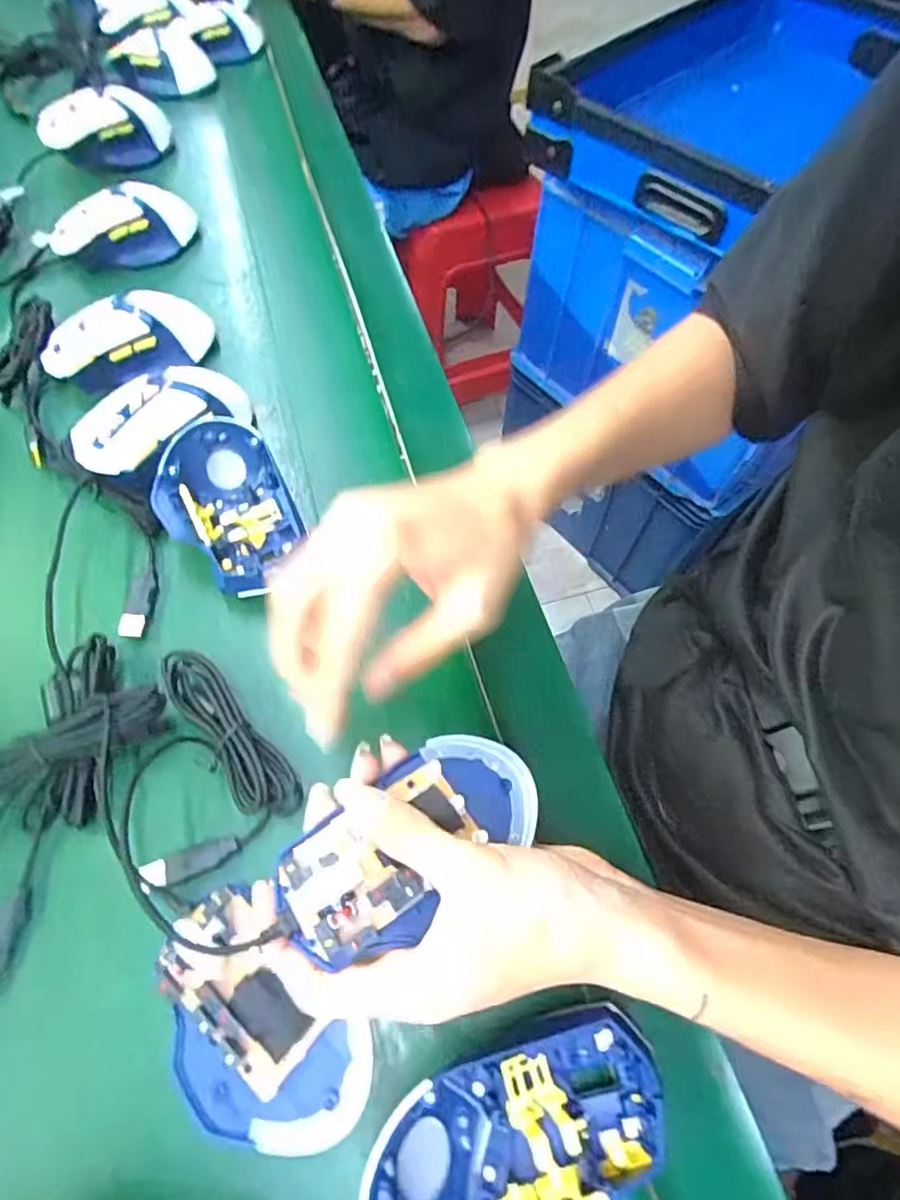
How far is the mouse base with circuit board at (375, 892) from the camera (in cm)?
24.7
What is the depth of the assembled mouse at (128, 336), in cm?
43.9
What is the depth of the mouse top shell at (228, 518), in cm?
36.8
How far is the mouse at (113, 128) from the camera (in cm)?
57.9
